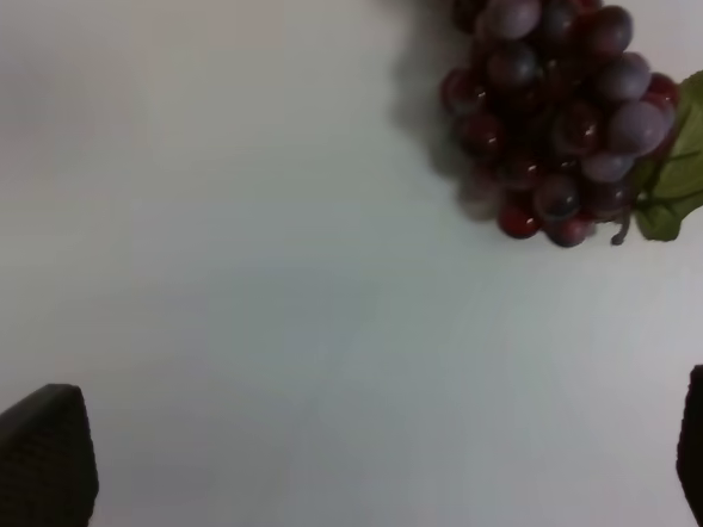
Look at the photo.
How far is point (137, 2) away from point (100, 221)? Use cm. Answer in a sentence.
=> The 3D distance between point (137, 2) and point (100, 221) comes to 8.8 cm.
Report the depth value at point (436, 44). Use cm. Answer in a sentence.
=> From where the picture was taken, point (436, 44) is about 30.5 cm away.
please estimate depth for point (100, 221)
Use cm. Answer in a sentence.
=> The photo places point (100, 221) at a depth of 30.1 cm.
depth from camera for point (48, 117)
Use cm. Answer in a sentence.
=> In this image, the depth of point (48, 117) is roughly 29.3 cm.
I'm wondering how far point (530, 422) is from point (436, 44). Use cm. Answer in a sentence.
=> The actual distance between point (436, 44) and point (530, 422) is close to 17.5 cm.
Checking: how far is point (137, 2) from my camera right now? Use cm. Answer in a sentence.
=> In camera coordinates, point (137, 2) has a depth of 29.0 cm.
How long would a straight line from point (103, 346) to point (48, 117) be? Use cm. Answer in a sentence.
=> The actual distance between point (103, 346) and point (48, 117) is close to 9.6 cm.
